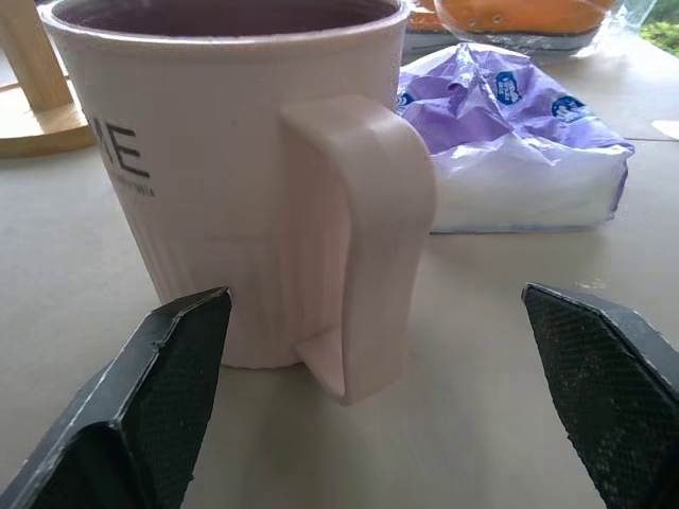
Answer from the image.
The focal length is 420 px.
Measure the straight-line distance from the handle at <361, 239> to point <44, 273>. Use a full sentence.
The direct distance between the handle at <361, 239> and point <44, 273> works out to 15.4 cm.

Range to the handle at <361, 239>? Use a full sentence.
By my estimate, the handle at <361, 239> is 7.7 cm from the camera.

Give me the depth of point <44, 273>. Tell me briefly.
By my estimate, point <44, 273> is 16.8 cm from the camera.

